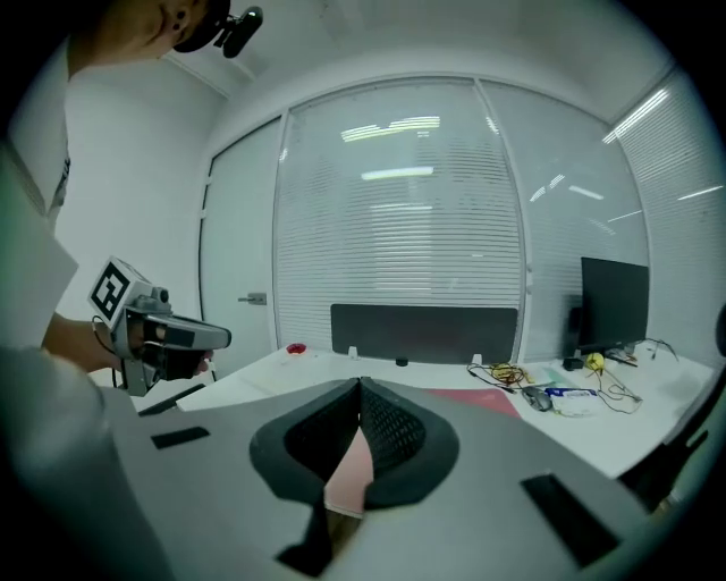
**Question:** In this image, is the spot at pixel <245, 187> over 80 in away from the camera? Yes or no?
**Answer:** no

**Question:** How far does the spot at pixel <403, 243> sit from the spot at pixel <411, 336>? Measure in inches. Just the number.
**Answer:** 15.4

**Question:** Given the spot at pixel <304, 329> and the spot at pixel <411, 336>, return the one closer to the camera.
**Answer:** spot at pixel <411, 336>

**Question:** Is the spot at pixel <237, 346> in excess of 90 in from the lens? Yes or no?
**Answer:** no

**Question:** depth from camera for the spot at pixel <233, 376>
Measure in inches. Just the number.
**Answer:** 20.7

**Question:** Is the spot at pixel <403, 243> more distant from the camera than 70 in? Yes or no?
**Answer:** no

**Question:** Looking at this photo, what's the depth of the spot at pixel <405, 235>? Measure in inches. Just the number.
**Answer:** 27.4

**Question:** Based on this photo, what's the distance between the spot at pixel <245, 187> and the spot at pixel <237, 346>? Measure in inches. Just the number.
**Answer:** 43.9

